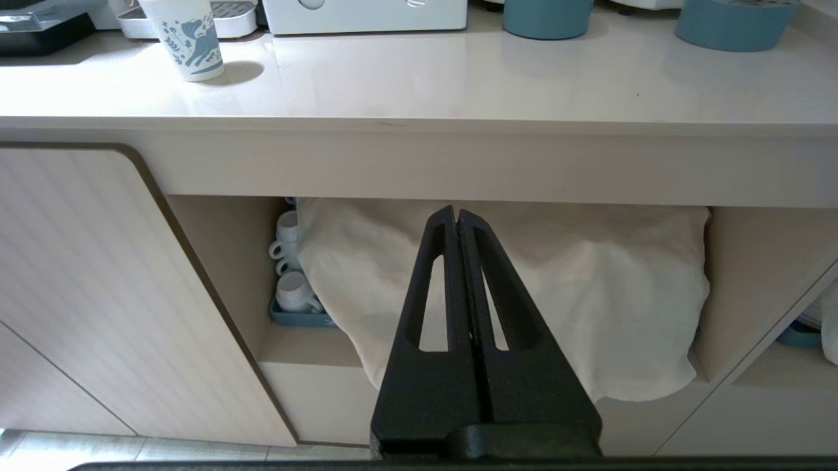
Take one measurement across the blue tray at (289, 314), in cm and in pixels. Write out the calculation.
Physical size ≈ 11.7 cm
Edges: (269, 308), (328, 326)
Apparent size = √((328 - 269)² + (326 - 308)²) = 62 px
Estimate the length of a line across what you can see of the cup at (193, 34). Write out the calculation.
Physical size ≈ 5.7 cm
Edges: (161, 42), (215, 30)
Apparent size = √((215 - 161)² + (42 - 30)²) = 55 px
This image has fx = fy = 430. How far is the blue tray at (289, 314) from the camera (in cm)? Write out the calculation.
Distance = focal length · physical size / apparent size = 430 · 11.7 / 62 = 81.1 cm
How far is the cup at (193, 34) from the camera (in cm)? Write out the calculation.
Distance = focal length · physical size / apparent size = 430 · 5.7 / 55 = 44.6 cm
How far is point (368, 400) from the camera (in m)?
0.832
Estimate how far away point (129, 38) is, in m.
0.604
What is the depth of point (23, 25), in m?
0.508
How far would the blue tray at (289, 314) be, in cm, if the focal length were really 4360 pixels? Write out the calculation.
Distance = focal length · physical size / apparent size = 4360 · 11.7 / 62 = 822.8 cm
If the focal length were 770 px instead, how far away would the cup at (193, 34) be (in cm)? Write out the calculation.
Distance = focal length · physical size / apparent size = 770 · 5.7 / 55 = 79.8 cm
